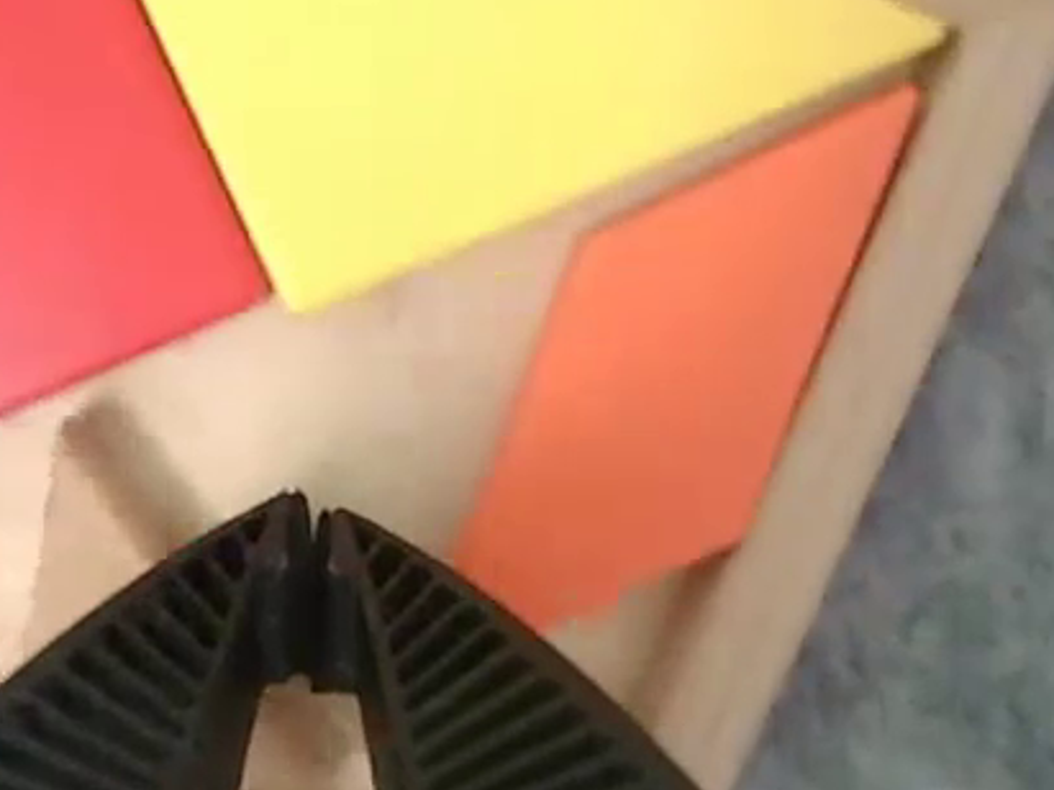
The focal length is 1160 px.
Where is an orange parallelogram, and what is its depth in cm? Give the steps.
Pixel: (680, 380)
Opposite edges: (558, 288), (800, 387)
Size in the image = sqrt((800 - 558)**2 + (387 - 288)**2) = 261 px
True size ~ 2.6 cm
Distance = focal length * true size / size in the image = 1160 * 2.6 / 261 = 11.6 cm
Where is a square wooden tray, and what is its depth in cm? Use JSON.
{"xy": [988, 175], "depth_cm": 11.6}
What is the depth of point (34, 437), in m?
0.12
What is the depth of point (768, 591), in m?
0.12
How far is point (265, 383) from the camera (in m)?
0.12
